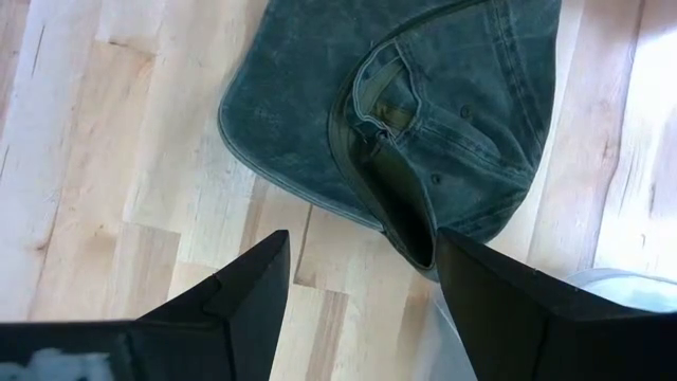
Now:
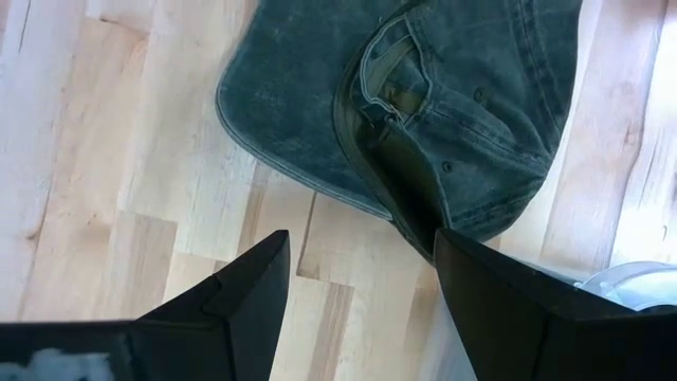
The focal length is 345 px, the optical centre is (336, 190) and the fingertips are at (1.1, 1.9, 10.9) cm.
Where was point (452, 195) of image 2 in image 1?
[441, 206]
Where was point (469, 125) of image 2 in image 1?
[456, 140]
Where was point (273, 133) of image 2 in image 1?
[271, 149]
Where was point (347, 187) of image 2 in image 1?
[341, 200]
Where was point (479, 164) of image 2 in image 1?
[466, 177]
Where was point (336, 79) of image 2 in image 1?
[331, 98]
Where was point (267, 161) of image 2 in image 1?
[265, 176]
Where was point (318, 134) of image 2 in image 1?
[314, 150]
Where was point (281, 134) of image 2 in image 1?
[278, 150]
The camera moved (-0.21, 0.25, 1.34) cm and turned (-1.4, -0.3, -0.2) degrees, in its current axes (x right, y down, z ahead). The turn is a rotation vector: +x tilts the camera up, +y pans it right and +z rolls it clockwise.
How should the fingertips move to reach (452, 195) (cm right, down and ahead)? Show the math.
Match in image 1: (441, 206)
Lens distortion: small
With the camera's turn undone = (441, 206) rotated by (1.4, 0.3, 0.2) degrees = (443, 198)
Parallax in x = 443 - 452 = -9 px, too small to triangulate
Estimated depth ≈ 24.4 cm
Right of the camera = (x - centre x) · depth / focal length = (452 - 336) · 24.4 / 345 = 8.2 cm
Down from the camera = (y - centre y) · depth / focal length = (195 - 190) · 24.4 / 345 = 0.4 cm
Offset = (right, down, depth) - fingertips = (8.2, 0.4, 24.4) - (1.1, 1.9, 10.9) = (7.1, -1.5, 13.5) cm
Would closing now pinch that exact spot? no
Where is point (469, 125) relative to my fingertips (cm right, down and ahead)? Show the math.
Match in image 1: (456, 140)
Lens distortion: small
With the camera's turn undone = (456, 140) rotated by (1.4, 0.3, 0.2) degrees = (459, 132)
Parallax in x = 459 - 469 = -10 px
Pixels from centre = 459 - 336 = 123 px
Depth = (focal length · move right - pixels from centre · move ahead) / parallax = (345 · (-0.21) - 123 · 1.34) / (-10) = (-72.45 - 164.82) / (-10) = -237.27 / (-10) = 23.7 cm
Right of the camera = (x - centre x) · depth / focal length = (469 - 336) · 23.7 / 345 = 9.1 cm
Down from the camera = (y - centre y) · depth / focal length = (125 - 190) · 23.7 / 345 = -4.5 cm
Offset = (right, down, depth) - fingertips = (9.1, -4.5, 23.7) - (1.1, 1.9, 10.9) = (8.0, -6.4, 12.8) cm
Would closing now pinch that exact spot? no
